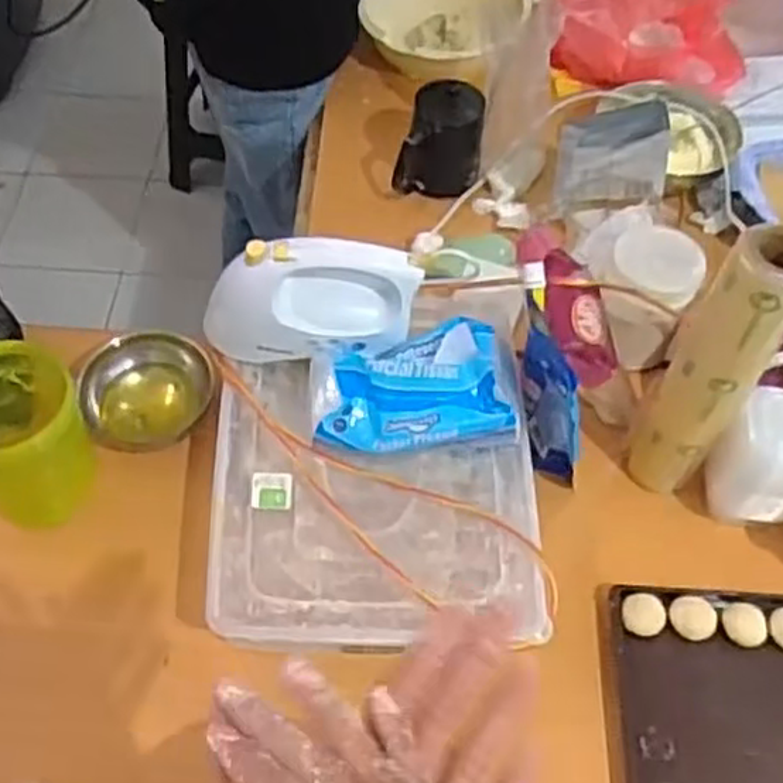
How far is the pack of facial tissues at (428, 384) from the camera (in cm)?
84.0
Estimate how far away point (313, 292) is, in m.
0.819
